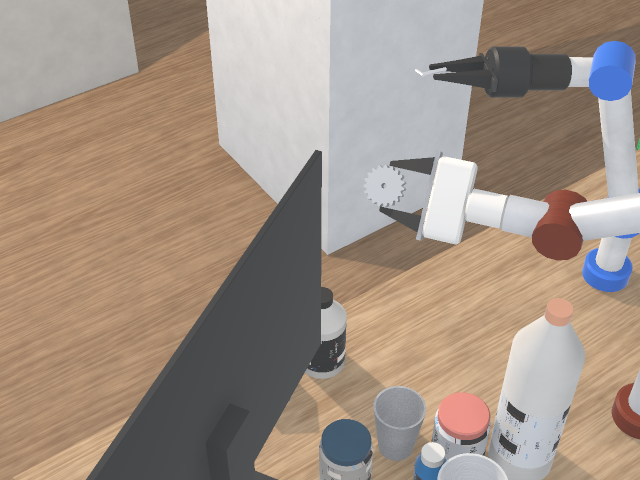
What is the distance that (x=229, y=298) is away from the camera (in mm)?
963

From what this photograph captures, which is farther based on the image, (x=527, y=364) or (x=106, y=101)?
(x=106, y=101)

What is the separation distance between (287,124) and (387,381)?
1181 millimetres

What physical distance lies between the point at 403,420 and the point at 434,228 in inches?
11.43

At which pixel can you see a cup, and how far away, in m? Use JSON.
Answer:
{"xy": [398, 413], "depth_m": 1.331}

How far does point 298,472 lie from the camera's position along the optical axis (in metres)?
1.31

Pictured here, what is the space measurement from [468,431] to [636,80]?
2261mm

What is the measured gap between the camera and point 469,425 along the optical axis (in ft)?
4.07

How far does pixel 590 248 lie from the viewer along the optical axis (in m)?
1.62

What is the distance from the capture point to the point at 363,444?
47.88 inches

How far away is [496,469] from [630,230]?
1.121 ft

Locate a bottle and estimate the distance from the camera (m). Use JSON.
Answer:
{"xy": [429, 462], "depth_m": 1.218}

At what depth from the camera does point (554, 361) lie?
3.700 feet

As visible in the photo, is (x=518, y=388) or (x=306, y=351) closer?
(x=518, y=388)

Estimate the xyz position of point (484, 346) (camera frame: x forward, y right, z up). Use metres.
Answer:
(1.468, 0.252, -0.163)

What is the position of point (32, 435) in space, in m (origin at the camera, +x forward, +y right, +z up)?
(2.184, -0.654, -0.445)

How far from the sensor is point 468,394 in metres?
1.28

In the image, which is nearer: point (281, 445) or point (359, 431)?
point (359, 431)

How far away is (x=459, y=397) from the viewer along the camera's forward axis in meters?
1.27
